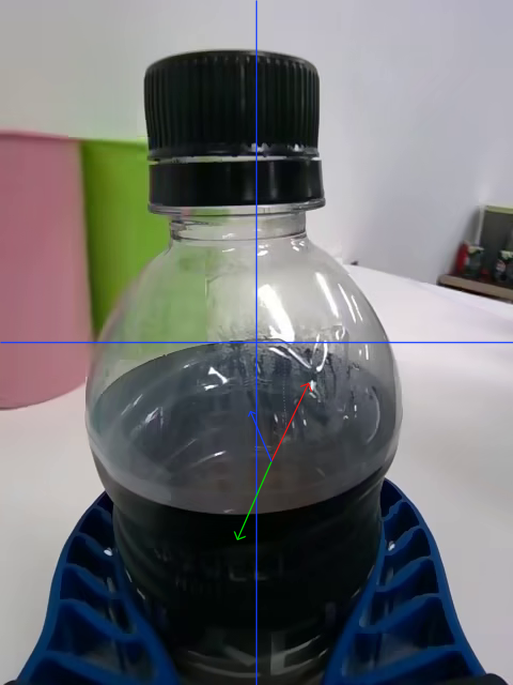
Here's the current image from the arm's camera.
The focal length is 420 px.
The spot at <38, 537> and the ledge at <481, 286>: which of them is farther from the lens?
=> the ledge at <481, 286>
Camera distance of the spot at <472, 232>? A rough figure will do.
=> 1494 mm
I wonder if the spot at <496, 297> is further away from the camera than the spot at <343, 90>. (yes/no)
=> yes
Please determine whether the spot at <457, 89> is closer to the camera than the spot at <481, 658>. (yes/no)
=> no
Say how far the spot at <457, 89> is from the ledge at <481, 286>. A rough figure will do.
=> 645 mm
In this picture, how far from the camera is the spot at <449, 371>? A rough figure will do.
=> 501 mm
